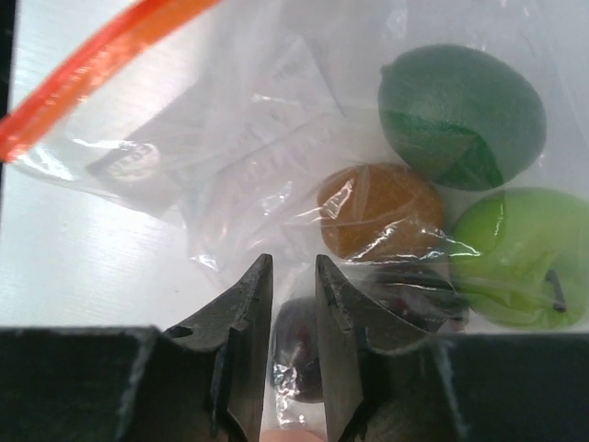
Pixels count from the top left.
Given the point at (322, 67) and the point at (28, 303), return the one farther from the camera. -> The point at (28, 303)
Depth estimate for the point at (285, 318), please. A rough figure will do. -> About 0.21 meters
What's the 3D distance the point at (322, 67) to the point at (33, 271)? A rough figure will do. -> About 0.24 meters
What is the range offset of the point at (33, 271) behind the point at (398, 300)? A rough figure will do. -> About 0.05 meters
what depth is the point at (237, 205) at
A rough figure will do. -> About 0.23 meters
